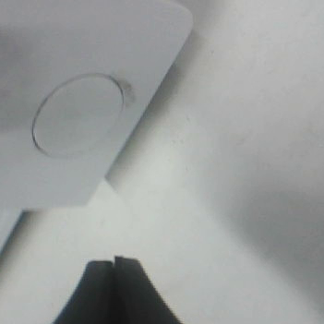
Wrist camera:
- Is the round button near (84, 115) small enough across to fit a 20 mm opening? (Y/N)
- N.
